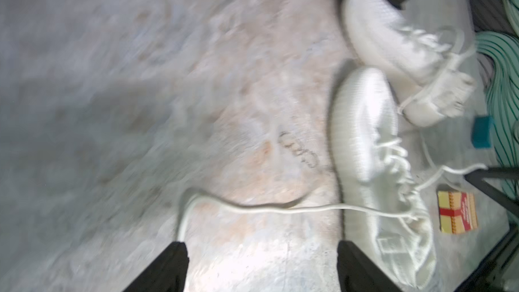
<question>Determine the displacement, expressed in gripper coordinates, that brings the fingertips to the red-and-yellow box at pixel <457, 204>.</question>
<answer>right 34.3 centimetres; down 15.2 centimetres; forward 19.0 centimetres</answer>
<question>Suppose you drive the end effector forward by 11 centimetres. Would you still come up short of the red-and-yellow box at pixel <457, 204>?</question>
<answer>yes</answer>
